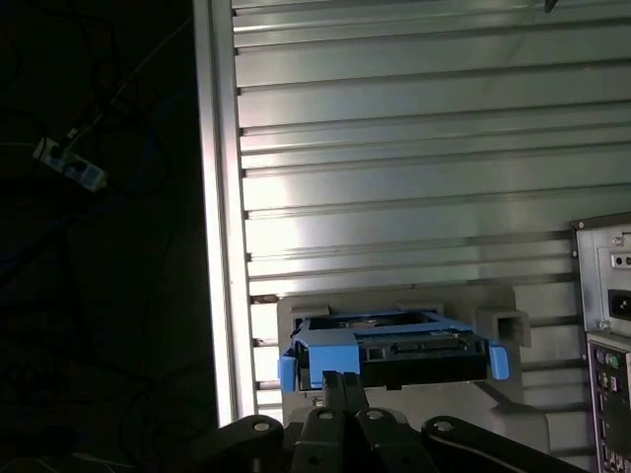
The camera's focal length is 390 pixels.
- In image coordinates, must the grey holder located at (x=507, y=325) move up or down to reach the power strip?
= up
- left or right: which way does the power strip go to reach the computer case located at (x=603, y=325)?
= right
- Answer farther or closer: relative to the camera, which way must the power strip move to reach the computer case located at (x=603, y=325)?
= closer
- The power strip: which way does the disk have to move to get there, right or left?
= left
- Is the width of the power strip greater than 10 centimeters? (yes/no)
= No.
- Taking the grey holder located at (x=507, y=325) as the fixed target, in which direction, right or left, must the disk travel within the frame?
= right
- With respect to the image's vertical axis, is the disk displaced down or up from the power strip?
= down
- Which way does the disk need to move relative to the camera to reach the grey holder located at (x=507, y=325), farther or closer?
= farther
